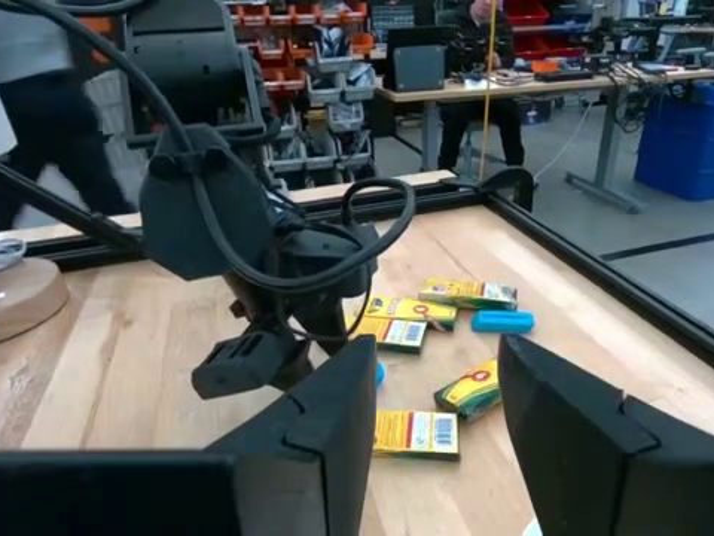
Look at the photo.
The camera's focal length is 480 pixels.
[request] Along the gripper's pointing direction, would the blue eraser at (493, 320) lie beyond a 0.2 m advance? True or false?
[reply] True.
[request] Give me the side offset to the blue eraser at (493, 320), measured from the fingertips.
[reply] 0.085 m to the right.
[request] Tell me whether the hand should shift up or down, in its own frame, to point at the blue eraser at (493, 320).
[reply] Down.
